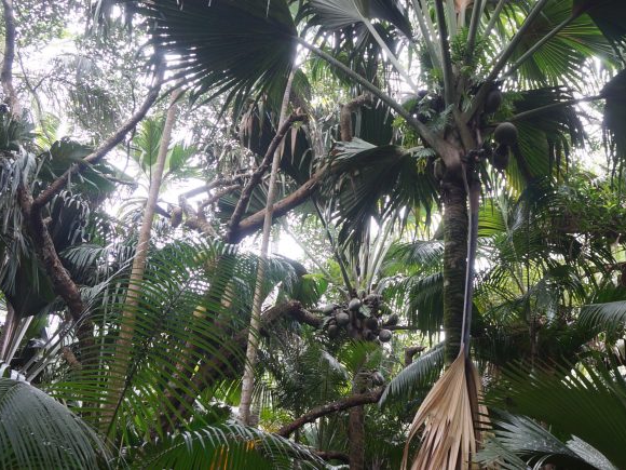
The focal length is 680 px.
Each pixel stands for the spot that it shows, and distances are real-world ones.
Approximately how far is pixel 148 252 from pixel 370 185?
1697 millimetres

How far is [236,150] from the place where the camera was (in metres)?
7.11

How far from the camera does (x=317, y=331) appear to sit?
255 inches

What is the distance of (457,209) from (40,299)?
12.8 ft

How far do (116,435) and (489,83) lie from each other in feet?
7.97

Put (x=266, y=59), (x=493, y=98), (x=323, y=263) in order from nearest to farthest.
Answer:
(x=493, y=98) → (x=266, y=59) → (x=323, y=263)

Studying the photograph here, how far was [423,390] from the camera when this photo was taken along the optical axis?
5745 mm

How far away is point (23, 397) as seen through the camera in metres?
2.26

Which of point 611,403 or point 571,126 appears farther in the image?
point 571,126

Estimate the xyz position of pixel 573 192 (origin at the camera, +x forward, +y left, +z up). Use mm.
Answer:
(5388, -2143, 348)

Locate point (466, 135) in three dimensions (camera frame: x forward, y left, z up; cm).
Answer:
(355, -82, 53)

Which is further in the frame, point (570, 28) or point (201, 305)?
point (570, 28)

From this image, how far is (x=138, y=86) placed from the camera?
24.1 feet

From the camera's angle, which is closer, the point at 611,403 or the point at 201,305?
the point at 611,403

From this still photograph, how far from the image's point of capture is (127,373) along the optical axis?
9.53 feet

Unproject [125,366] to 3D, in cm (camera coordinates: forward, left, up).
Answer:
(291, 75, -54)

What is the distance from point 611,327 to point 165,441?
10.3 ft

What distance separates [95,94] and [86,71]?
215mm

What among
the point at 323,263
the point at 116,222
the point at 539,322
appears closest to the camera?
the point at 539,322

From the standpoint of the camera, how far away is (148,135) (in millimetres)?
7100

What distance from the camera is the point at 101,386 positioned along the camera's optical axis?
9.18ft

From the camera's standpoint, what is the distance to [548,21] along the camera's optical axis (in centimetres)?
417

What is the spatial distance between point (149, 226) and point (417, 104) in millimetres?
2132
